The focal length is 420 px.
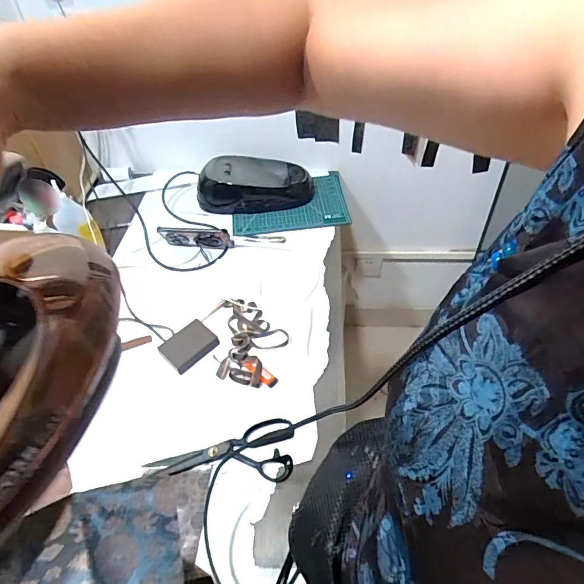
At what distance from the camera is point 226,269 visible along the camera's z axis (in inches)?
37.85

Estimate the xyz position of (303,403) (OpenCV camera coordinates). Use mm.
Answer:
(19, 195, 737)

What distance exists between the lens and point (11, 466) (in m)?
0.194

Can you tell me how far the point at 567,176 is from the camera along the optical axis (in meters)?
0.187

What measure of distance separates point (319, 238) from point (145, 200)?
495mm

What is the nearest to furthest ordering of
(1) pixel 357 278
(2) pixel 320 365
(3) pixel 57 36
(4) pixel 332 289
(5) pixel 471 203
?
(3) pixel 57 36
(2) pixel 320 365
(4) pixel 332 289
(5) pixel 471 203
(1) pixel 357 278

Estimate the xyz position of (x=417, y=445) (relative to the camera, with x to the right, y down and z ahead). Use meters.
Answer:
(0.064, 0.079, 0.215)

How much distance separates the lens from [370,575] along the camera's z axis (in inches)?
11.88

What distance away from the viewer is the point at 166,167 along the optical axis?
1161 millimetres

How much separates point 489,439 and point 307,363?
0.608 meters

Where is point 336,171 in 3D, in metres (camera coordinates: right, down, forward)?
(0.126, -0.343, 1.200)

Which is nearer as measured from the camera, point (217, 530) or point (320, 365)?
point (217, 530)

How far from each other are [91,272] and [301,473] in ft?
1.569

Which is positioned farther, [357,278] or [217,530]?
[357,278]

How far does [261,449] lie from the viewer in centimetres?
69.7

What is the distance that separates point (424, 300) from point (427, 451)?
1.450 m

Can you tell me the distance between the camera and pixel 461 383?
20.3cm

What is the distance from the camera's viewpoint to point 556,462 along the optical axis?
0.147 m

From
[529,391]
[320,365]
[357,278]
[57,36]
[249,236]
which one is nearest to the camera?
[529,391]

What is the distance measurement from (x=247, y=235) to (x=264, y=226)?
53mm

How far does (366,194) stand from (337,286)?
1.550ft

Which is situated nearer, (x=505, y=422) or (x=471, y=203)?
(x=505, y=422)

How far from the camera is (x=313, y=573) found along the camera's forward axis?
40.1 centimetres
